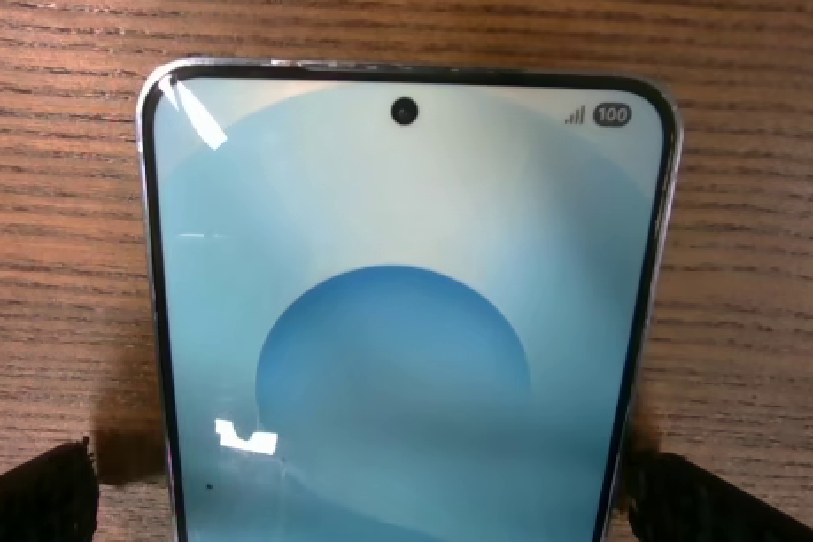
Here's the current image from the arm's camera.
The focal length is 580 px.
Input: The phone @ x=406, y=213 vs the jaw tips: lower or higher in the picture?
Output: higher
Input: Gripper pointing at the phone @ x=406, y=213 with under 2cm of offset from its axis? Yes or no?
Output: no
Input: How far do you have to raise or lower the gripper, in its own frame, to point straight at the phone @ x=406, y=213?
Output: up by 4.5cm
